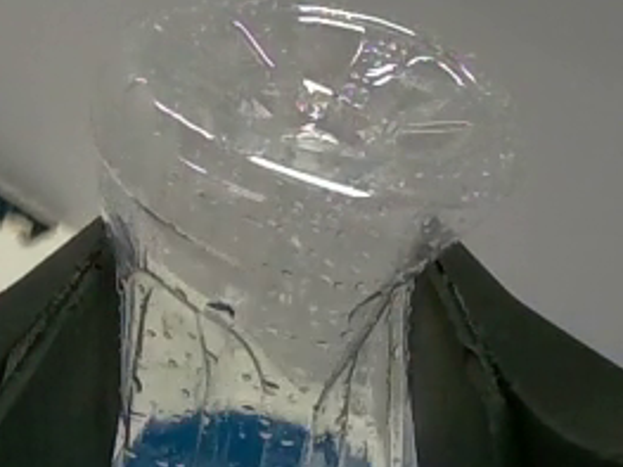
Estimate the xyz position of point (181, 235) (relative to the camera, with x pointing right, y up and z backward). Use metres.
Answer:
(-0.019, 0.000, -0.136)

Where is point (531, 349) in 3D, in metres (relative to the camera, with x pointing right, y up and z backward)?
(0.022, -0.011, -0.093)

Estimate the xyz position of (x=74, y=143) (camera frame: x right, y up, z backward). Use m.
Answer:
(-0.190, 0.073, -0.740)

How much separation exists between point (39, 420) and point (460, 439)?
4.2 centimetres

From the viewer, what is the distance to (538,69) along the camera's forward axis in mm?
484

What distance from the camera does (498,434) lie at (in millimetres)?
77

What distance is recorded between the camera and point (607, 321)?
521 mm

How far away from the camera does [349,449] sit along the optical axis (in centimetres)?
14.8

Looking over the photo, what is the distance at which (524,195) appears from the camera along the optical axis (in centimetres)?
51.9

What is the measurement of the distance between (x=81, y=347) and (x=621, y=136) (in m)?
0.412

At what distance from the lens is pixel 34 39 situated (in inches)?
28.34

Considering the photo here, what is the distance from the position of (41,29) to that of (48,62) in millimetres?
27

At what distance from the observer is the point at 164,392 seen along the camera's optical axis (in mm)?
147

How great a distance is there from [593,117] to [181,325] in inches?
15.00

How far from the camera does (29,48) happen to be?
2.385 feet

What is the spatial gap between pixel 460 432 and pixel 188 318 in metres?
0.057

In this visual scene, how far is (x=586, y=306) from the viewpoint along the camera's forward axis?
20.66 inches
